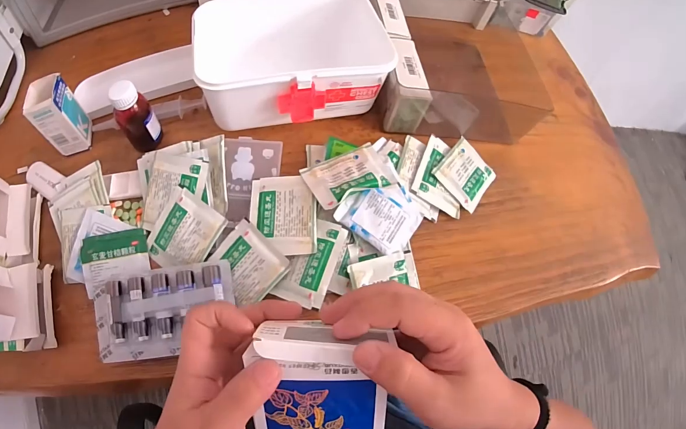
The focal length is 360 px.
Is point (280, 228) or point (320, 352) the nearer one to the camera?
point (320, 352)

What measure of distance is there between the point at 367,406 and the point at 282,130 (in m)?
0.330

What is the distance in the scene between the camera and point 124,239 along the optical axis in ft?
1.094

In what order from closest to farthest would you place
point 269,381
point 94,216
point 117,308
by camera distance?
1. point 269,381
2. point 117,308
3. point 94,216

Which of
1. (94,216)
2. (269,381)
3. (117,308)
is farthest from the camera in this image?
(94,216)

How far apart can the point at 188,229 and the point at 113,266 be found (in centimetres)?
9.6

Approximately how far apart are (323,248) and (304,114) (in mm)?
146

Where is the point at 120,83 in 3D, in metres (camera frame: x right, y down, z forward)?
(-0.223, -0.141, 0.300)

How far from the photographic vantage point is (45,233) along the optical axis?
12.91 inches

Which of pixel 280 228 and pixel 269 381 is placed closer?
pixel 269 381

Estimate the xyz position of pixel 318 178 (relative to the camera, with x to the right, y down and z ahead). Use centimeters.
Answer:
(-2.5, -3.8, 37.2)

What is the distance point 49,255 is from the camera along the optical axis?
318 mm

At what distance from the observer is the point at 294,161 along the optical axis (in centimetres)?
40.6

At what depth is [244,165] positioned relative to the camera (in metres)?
0.383

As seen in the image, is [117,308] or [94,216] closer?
[117,308]

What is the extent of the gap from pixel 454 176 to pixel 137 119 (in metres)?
0.372

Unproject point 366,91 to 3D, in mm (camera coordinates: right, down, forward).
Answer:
(28, -137, 383)

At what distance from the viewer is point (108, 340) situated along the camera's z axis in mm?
286

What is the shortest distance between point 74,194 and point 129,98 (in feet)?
0.441

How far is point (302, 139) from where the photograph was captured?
42.6cm

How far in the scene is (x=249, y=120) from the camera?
1.229 ft

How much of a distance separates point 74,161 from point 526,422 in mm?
560

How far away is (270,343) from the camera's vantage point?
19.2 cm
